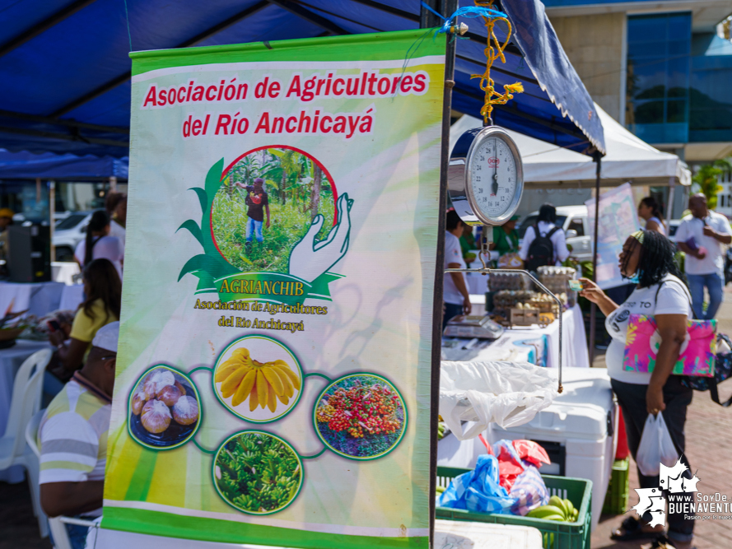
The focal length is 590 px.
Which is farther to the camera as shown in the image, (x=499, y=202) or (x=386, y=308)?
(x=499, y=202)

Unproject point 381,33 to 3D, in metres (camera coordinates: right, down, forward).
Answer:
(0.04, -0.64, 1.58)

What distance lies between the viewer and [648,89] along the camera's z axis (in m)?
24.8

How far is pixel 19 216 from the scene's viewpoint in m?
17.5

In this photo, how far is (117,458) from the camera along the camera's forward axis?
1.81 m

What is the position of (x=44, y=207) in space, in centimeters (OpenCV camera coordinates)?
(-1069, -225, 1963)

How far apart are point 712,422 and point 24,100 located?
666 centimetres

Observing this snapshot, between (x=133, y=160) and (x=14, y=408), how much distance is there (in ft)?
8.88

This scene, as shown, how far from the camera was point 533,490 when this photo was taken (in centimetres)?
242

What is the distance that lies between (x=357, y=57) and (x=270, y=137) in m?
0.33

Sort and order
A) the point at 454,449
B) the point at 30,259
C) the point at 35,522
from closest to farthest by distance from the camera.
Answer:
the point at 454,449
the point at 35,522
the point at 30,259

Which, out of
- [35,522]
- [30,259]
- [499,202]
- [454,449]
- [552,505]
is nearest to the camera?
[499,202]

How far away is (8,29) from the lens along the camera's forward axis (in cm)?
323

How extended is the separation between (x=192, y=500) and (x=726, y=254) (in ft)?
62.9

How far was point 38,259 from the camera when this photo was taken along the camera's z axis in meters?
7.94

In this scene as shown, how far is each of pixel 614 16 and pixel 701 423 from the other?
19923 mm

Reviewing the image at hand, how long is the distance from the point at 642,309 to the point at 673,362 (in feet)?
1.09

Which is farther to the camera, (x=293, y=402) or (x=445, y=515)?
(x=445, y=515)

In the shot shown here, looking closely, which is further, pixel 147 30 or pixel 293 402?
pixel 147 30

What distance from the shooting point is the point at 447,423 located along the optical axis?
6.79 feet

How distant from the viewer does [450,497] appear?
244 centimetres

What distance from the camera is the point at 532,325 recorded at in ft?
17.1

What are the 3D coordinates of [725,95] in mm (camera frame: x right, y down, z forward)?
(15715, -7844, 26137)
